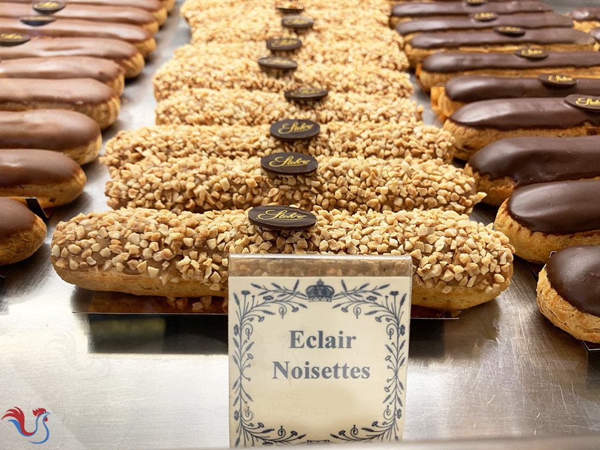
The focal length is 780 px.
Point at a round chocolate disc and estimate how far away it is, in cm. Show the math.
Position in the image: (281, 218)
Edges: (247, 215), (316, 221)
Apparent size = sqrt((316 - 247)**2 + (221 - 215)**2) = 69 px
Actual size ~ 2.2 cm
Distance from the camera = focal length * actual size / apparent size = 780 * 2.2 / 69 = 24.9 cm
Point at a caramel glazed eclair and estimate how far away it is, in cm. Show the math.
Position in the image: (220, 233)
Edges: (55, 247), (512, 255)
Apparent size = sqrt((512 - 55)**2 + (255 - 247)**2) = 457 px
Actual size ~ 14.6 cm
Distance from the camera = focal length * actual size / apparent size = 780 * 14.6 / 457 = 24.9 cm
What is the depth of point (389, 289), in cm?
18.9
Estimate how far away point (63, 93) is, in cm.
33.1
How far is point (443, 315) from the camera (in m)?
0.254
